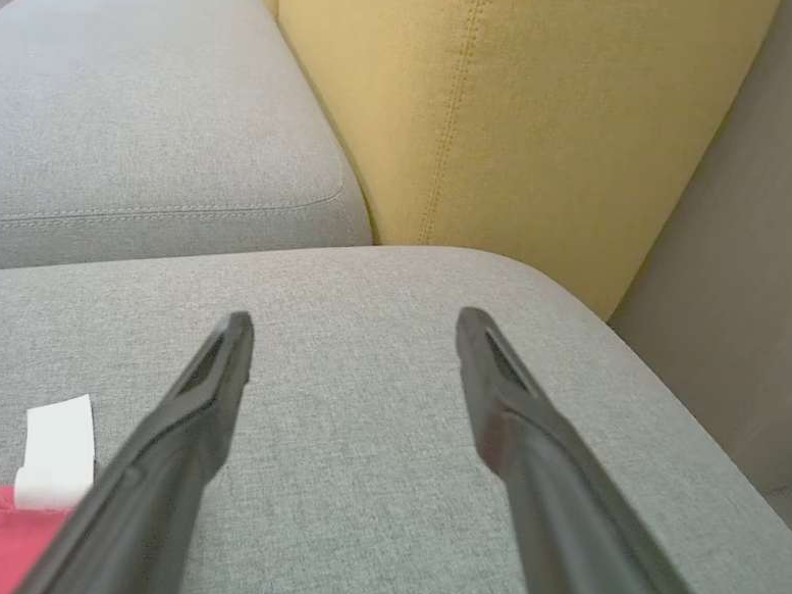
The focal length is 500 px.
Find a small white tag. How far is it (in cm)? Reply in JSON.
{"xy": [53, 478], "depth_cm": 19.1}
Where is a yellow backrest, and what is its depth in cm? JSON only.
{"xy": [524, 16], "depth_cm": 36.3}
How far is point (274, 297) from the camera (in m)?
0.306
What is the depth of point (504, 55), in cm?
38.1
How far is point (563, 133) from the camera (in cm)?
42.2
